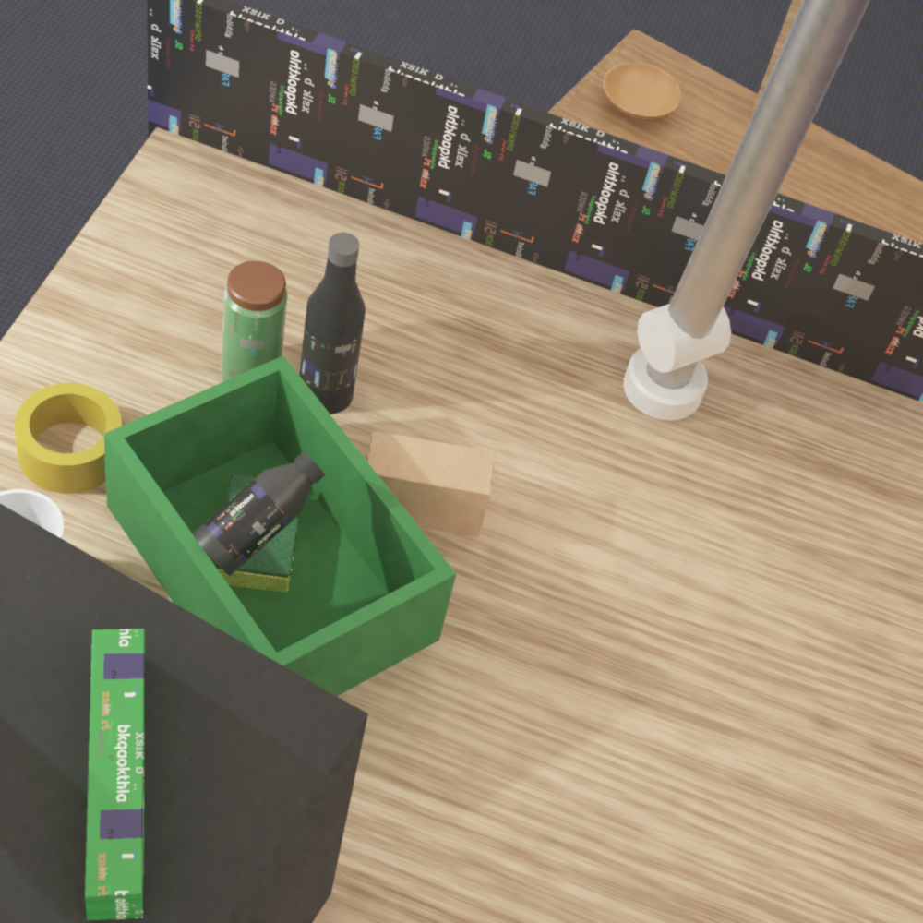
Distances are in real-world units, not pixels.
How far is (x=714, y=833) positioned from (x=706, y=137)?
1616 millimetres

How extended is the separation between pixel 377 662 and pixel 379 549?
0.115 m

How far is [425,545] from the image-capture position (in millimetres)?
1570

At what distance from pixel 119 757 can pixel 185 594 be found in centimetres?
46.8

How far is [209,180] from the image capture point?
1.981m

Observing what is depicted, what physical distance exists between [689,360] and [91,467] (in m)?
0.631

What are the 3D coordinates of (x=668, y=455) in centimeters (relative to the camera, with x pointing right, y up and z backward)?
(22.5, 0.7, -183.1)

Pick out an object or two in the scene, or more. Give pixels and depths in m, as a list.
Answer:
- jar (252, 317): 1.691 m
- bottle (334, 328): 1.687 m

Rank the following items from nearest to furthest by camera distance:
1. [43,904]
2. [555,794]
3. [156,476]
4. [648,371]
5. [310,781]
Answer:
[43,904] → [310,781] → [555,794] → [156,476] → [648,371]

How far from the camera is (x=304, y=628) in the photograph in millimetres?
1633

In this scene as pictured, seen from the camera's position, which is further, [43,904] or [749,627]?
[749,627]

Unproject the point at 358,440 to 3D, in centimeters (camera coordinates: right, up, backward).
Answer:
(-10.9, 2.2, -178.3)

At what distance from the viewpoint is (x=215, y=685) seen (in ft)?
3.979

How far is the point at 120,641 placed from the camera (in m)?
1.176

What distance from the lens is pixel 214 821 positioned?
45.31 inches

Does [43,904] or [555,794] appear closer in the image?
[43,904]

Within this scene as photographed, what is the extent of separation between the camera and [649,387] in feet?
6.035

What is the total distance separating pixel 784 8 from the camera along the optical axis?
3.833 m
